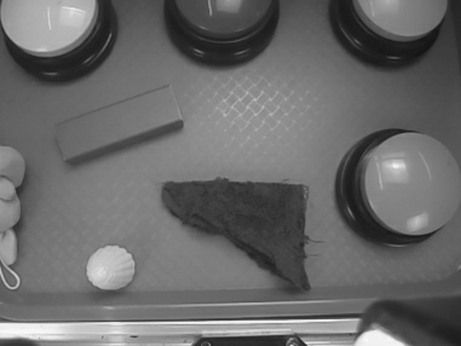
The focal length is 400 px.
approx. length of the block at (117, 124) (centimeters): 9
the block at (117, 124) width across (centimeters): 3
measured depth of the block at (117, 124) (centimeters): 28
